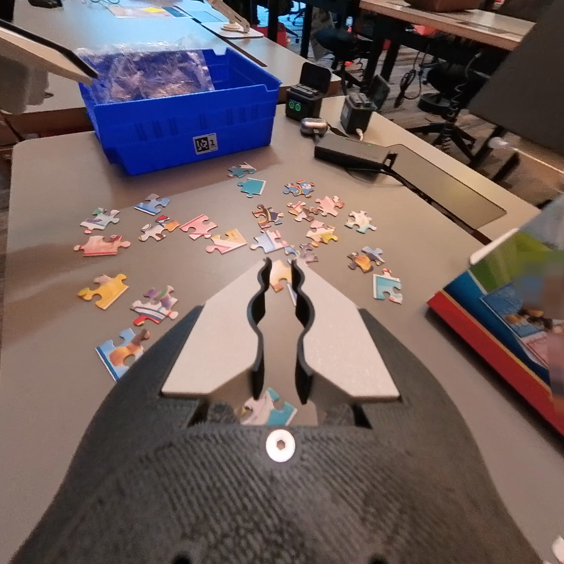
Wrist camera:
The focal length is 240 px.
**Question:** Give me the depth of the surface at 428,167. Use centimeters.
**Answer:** Roughly 47.2 centimeters.

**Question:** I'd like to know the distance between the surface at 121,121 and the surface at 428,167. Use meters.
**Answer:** Roughly 0.532 meters.

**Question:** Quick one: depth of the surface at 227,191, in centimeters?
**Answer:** Roughly 38.2 centimeters.

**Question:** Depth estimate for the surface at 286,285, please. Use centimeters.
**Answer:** Roughly 28.8 centimeters.

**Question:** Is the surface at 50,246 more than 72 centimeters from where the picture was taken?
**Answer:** No.

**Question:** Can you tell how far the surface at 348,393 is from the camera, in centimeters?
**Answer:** Roughly 6.4 centimeters.

